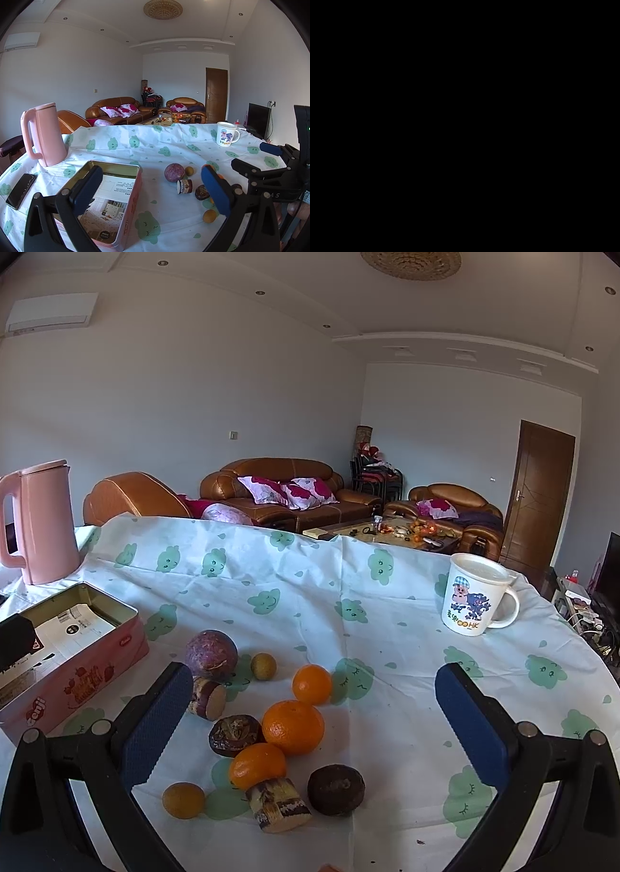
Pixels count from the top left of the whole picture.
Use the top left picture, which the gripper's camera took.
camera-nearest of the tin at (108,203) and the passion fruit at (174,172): The tin
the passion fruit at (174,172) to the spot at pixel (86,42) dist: 328 centimeters
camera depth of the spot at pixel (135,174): 29 centimeters
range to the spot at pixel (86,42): 192 centimeters
